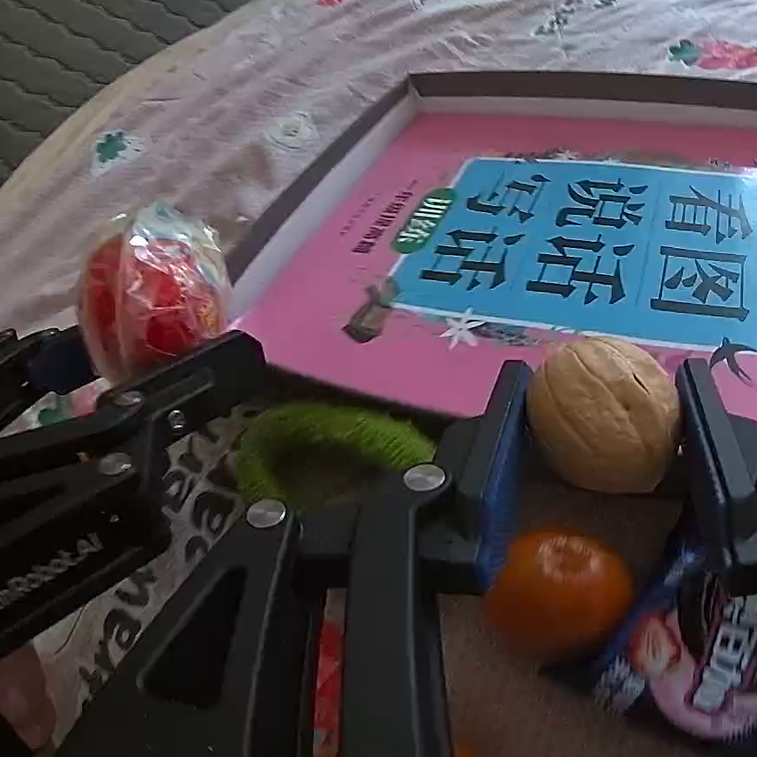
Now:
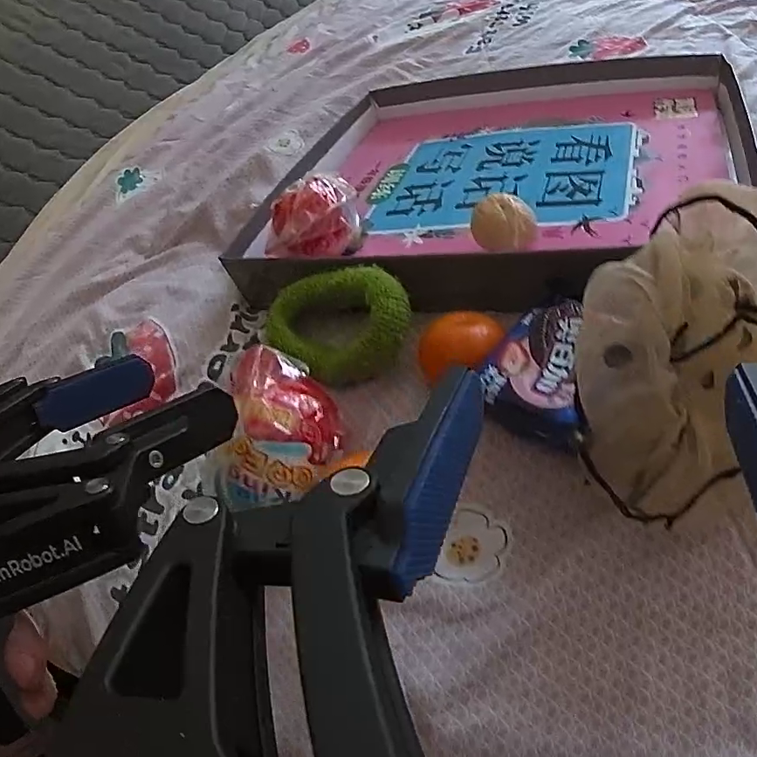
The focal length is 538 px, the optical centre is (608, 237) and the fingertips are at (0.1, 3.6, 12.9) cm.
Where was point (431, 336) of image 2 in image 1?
[514, 576]
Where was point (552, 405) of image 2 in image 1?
[718, 732]
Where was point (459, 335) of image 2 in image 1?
[561, 584]
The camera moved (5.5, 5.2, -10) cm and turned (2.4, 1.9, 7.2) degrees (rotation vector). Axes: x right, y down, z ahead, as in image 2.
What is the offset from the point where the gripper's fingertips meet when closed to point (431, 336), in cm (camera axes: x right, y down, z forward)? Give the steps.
Same point in image 1: (514, 576)
Lens distortion: too large to triangulate
Estimated depth ≈ 20.8 cm
Right of the camera ≈ -7.2 cm
Down from the camera ≈ 4.0 cm
Offset = (right, down, depth) - fingertips = (-7.2, 4.0, 20.8) - (0.1, 3.6, 12.9) = (-7.3, 0.4, 7.9) cm
Between the fingers? no
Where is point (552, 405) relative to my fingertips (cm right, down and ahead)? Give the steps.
Same point in image 1: (718, 732)
Lens distortion: too large to triangulate
Estimated depth ≈ 17.7 cm
Right of the camera ≈ -1.9 cm
Down from the camera ≈ 5.7 cm
Offset = (right, down, depth) - fingertips = (-1.9, 5.7, 17.7) - (0.1, 3.6, 12.9) = (-2.0, 2.1, 4.8) cm
Between the fingers? no
